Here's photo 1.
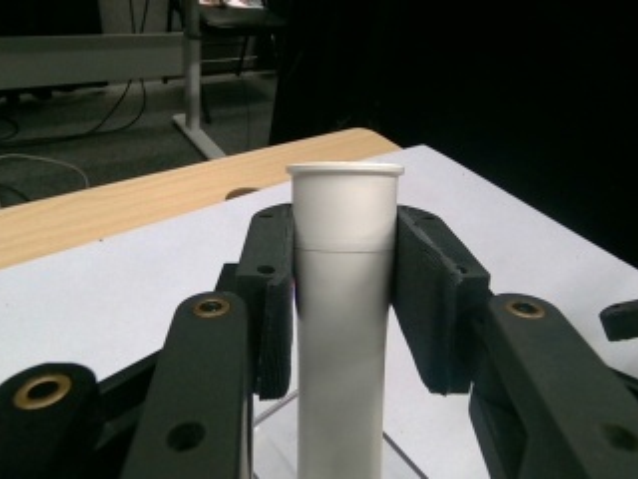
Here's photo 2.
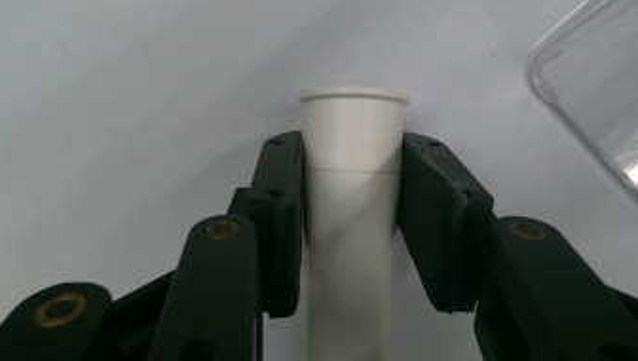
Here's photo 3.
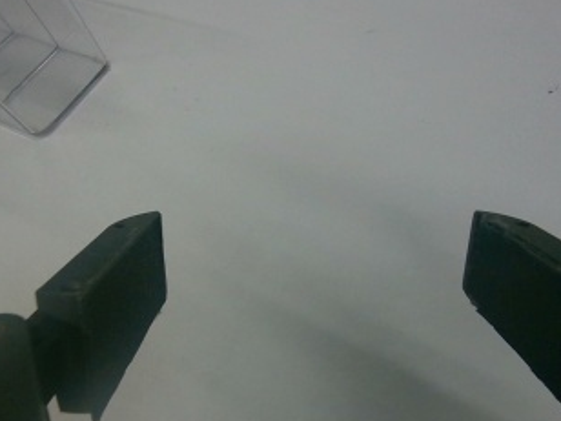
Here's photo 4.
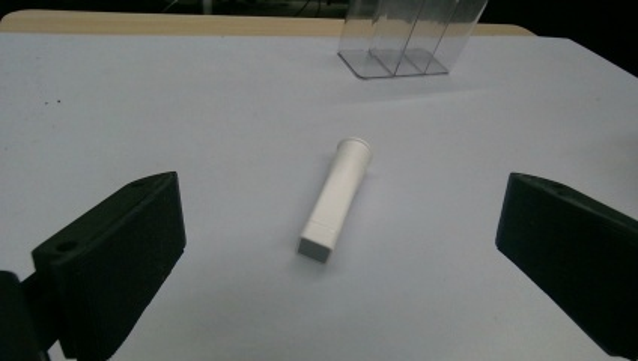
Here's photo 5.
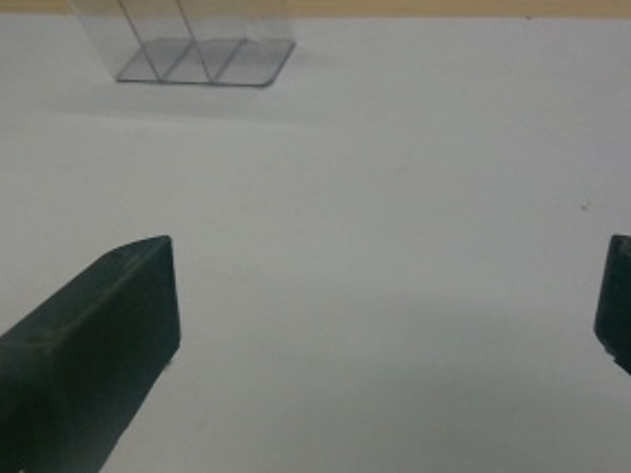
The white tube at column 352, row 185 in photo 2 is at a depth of 9cm.
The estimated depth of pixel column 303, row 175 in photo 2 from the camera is 9cm.
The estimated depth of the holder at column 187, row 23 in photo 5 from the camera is 30cm.
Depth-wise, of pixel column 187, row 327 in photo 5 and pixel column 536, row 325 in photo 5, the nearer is pixel column 536, row 325 in photo 5.
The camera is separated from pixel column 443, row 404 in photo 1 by 27cm.
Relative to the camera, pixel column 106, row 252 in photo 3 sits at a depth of 7cm.
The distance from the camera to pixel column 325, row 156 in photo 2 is 9cm.
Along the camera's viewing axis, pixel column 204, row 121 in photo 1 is 190cm out.
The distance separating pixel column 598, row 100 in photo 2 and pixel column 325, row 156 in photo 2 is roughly 8cm.
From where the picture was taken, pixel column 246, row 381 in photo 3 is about 13cm away.
